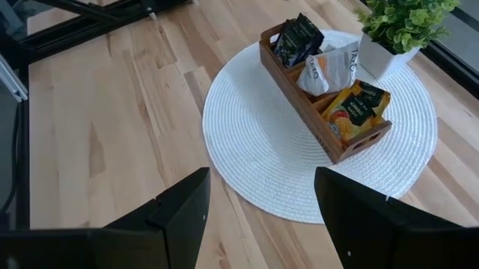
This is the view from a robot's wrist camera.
Q: If I wanted my jaws lined up with the potted plant, how far would I slide sideways?
[A] 19.7 cm right [B] 19.7 cm left
A: A
Q: In the end effector frame, what up/down move lines me up with the potted plant?
[A] 7.5 cm up [B] 7.5 cm down
A: A
Q: tcp to the potted plant along the approach axis, how far
[A] 25.8 cm [B] 252.5 cm [C] 118.1 cm [D] 55.2 cm
A: A
